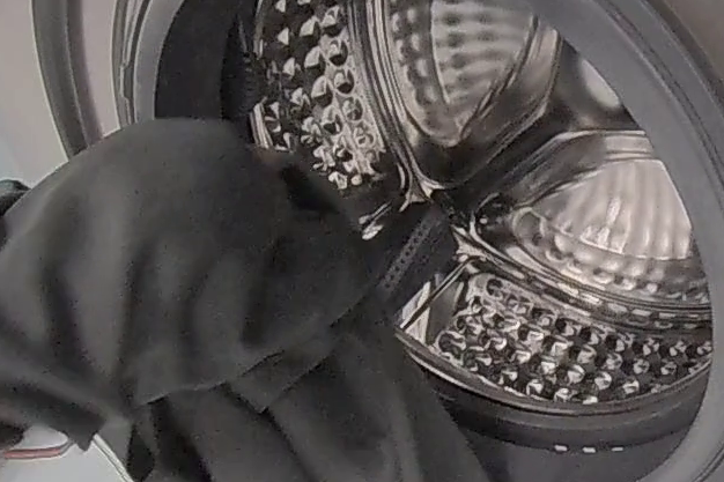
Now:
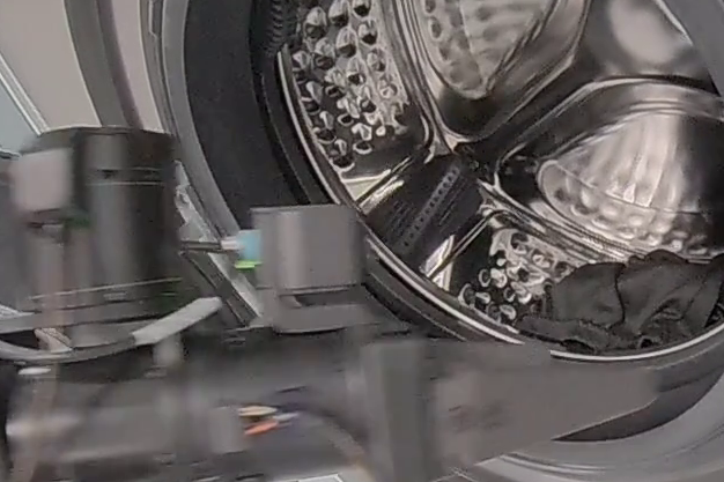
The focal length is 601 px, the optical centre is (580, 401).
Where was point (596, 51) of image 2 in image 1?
[568, 101]
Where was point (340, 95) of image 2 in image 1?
[316, 144]
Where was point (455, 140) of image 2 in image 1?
[431, 187]
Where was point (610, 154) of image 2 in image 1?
[584, 200]
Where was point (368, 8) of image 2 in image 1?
[344, 58]
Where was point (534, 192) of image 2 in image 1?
[510, 238]
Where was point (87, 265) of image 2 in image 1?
moved
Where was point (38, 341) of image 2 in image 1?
moved
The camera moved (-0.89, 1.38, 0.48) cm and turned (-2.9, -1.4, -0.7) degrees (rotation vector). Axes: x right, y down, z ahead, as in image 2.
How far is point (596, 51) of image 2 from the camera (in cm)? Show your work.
Match in image 1: (568, 101)
Lens distortion: too large to triangulate
Depth by eye ≈ 43.7 cm
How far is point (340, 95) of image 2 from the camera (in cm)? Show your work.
Match in image 1: (316, 144)
Lens distortion: too large to triangulate
Depth by eye ≈ 47.4 cm
